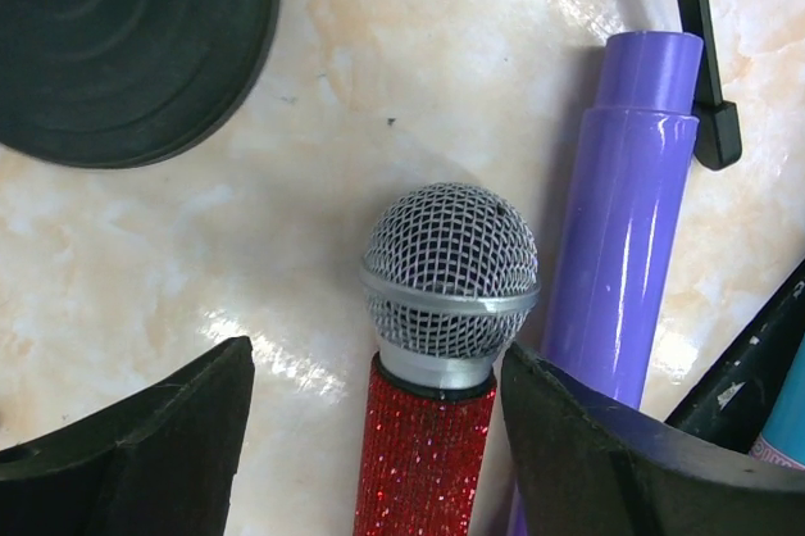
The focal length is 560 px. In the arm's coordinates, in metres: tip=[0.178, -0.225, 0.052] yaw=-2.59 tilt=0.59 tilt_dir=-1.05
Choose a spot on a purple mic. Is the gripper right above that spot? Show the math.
Purple mic: pixel (619, 234)
Where the gripper would land: (371, 344)
Gap right in the picture ≈ 0.071 m
Gap up in the picture ≈ 0.030 m
Picture right, in the arm's axes = (cos(yaw), sin(yaw)) = (cos(-2.59), sin(-2.59)) = (-0.852, -0.524)
Picture up, in the arm's axes = (-sin(yaw), cos(yaw)) = (0.524, -0.852)
Move = gap right * picture right + gap up * picture up = 0.071 * (-0.852, -0.524) + 0.030 * (0.524, -0.852) = (-0.045, -0.063) m
New position = tip + move = (0.178, -0.225) + (-0.045, -0.063) = (0.133, -0.288) m
Length of the move = sqrt((-0.045)^2 + (-0.063)^2) = 0.077 m
Lined up (within 0.02 m)? 0.077 >= 0.02, so no
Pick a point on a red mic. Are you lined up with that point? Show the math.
Red mic: pixel (432, 400)
Where the gripper would land: (371, 344)
Gap right in the picture ≈ 0.016 m
Gap up in the picture ≈ -0.014 m
Picture right, in the arm's axes = (cos(yaw), sin(yaw)) = (cos(-2.59), sin(-2.59)) = (-0.852, -0.524)
Picture up, in the arm's axes = (-sin(yaw), cos(yaw)) = (0.524, -0.852)
Move = gap right * picture right + gap up * picture up = 0.016 * (-0.852, -0.524) + (-0.014) * (0.524, -0.852) = (-0.021, 0.004) m
New position = tip + move = (0.178, -0.225) + (-0.021, 0.004) = (0.157, -0.221) m
Length of the move = sqrt((-0.021)^2 + 0.004^2) = 0.021 m
Lined up (within 0.02 m)? 0.021 >= 0.02, so no
